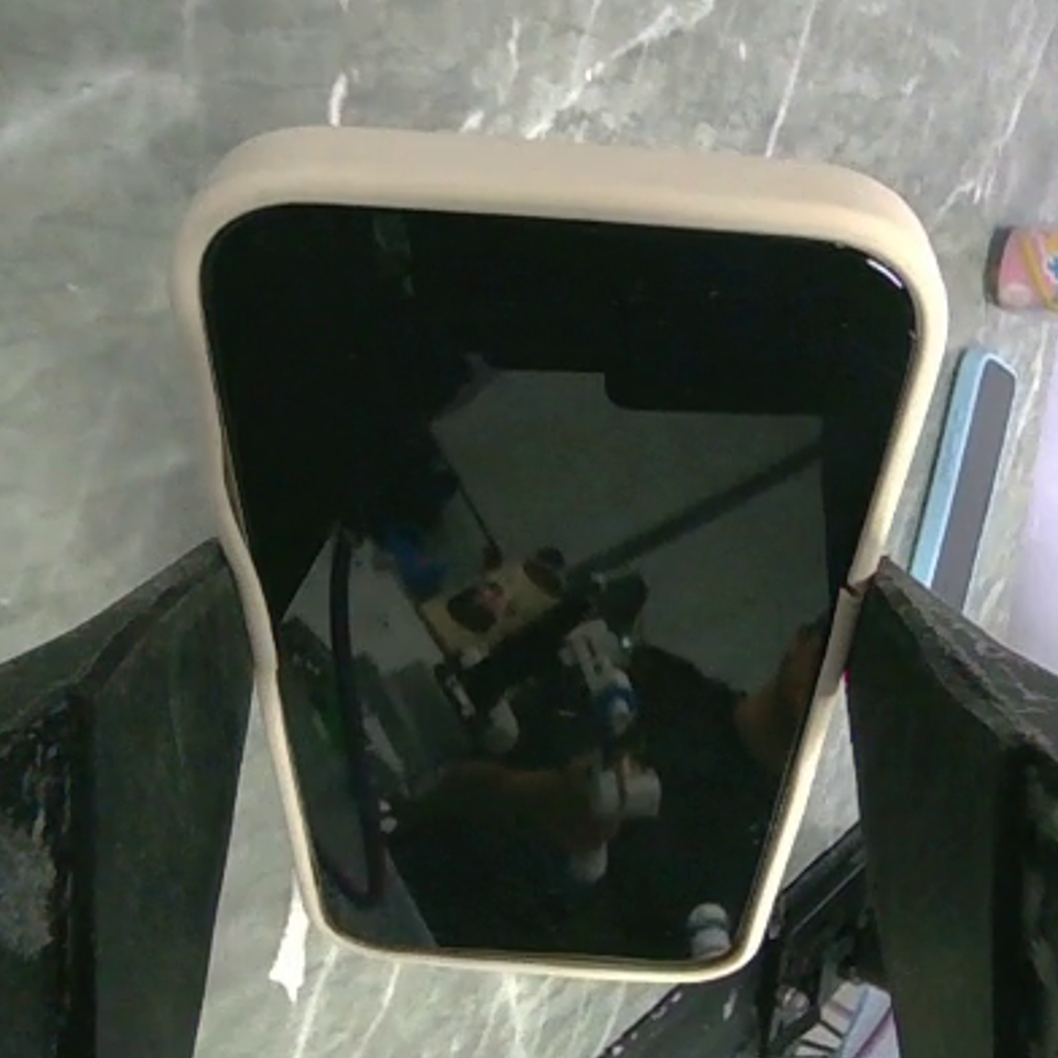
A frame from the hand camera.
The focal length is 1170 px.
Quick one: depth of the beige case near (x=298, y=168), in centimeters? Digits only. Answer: 10.5
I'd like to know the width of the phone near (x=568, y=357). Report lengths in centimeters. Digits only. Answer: 7.2
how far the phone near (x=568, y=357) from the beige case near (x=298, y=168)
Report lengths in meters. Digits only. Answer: 0.031
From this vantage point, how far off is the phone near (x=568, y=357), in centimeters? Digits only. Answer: 11.6
